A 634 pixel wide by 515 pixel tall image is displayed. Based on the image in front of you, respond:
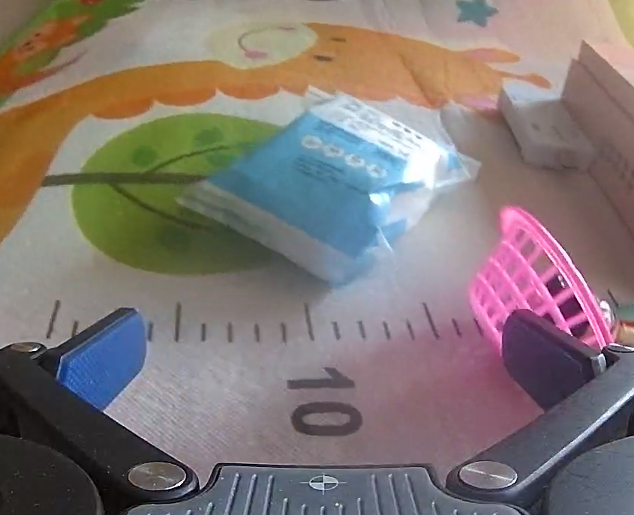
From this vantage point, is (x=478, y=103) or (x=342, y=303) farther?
(x=478, y=103)

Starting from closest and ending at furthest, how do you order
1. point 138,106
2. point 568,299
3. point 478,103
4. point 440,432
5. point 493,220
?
point 568,299, point 440,432, point 493,220, point 138,106, point 478,103

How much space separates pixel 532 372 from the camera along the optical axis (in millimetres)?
119

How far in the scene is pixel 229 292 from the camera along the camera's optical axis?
228 mm

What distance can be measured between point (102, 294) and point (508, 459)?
186mm

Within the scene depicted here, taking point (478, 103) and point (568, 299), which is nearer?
point (568, 299)

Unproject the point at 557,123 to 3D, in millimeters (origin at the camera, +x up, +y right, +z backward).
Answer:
(86, 162, -345)

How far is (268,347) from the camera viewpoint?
0.682 feet

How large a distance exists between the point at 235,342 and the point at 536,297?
0.355ft

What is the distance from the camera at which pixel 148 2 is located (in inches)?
23.34

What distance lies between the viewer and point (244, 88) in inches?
14.21

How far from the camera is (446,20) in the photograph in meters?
0.538

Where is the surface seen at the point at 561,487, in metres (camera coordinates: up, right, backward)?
(-0.029, 0.029, -0.060)

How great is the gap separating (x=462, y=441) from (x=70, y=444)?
145 mm

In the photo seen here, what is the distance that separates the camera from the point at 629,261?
27.0cm

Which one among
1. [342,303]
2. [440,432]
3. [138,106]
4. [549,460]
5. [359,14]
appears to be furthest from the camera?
[359,14]

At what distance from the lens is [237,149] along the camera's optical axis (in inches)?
12.19

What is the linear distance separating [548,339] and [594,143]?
26.7 cm

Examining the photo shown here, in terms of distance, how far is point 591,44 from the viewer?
1.120 ft

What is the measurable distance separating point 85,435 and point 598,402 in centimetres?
8.0

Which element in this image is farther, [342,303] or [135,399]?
[342,303]

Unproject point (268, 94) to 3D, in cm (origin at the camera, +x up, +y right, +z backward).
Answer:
(10.6, -3.2, -35.7)

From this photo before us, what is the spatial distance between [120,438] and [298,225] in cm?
15.4
